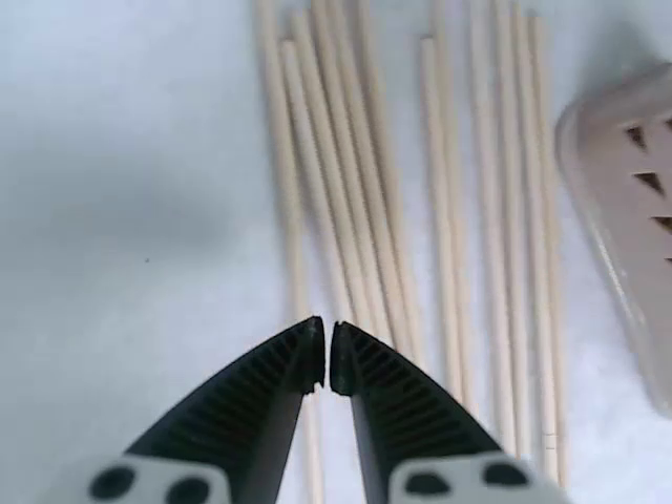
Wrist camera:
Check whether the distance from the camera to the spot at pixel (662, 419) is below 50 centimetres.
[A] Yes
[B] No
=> [A] Yes
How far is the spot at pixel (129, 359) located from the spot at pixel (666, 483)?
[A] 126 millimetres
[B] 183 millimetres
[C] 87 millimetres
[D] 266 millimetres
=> [D] 266 millimetres
